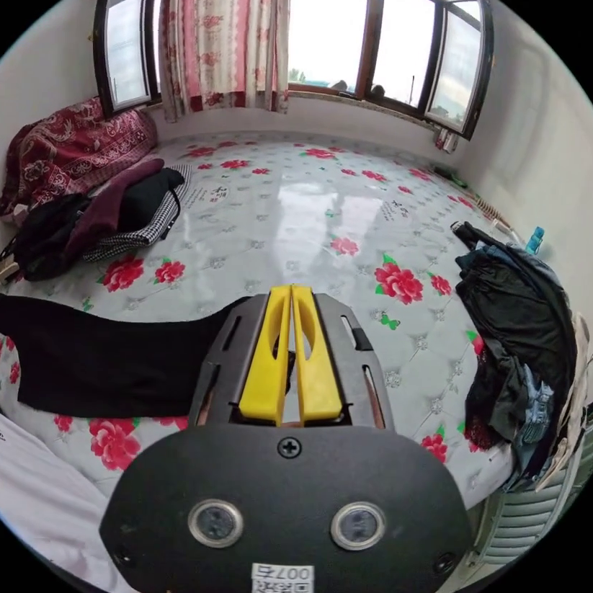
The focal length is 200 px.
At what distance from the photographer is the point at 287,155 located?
1127 mm

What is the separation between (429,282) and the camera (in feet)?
1.922

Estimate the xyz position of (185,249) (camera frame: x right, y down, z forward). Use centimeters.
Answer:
(-34.2, -14.4, 55.5)

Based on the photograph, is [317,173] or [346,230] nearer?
[346,230]

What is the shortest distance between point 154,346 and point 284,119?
1840 millimetres

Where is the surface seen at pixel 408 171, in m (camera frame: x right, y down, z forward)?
(0.913, -0.976, 1.293)

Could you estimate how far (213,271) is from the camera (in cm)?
51.6

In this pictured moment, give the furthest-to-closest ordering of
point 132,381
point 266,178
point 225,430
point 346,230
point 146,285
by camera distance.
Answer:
point 266,178 → point 346,230 → point 146,285 → point 132,381 → point 225,430

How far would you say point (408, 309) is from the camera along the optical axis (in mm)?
512

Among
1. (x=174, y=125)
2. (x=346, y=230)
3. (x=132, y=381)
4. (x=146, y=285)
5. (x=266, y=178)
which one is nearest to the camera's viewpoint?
(x=132, y=381)

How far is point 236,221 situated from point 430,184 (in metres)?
1.500

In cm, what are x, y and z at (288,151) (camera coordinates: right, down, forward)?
(-4.0, -98.9, 117.5)

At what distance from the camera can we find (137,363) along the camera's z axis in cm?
33.9

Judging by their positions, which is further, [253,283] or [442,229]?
[442,229]

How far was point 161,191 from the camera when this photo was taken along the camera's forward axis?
0.587 meters

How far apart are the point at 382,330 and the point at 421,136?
2.047 metres

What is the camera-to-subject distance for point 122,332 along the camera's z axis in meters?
0.365

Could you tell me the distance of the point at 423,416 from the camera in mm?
350

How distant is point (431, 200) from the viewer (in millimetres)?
1010

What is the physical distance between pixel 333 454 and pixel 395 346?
0.464m

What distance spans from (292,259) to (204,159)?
1.058 metres

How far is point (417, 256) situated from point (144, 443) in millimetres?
937

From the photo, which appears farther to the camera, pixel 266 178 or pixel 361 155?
pixel 361 155
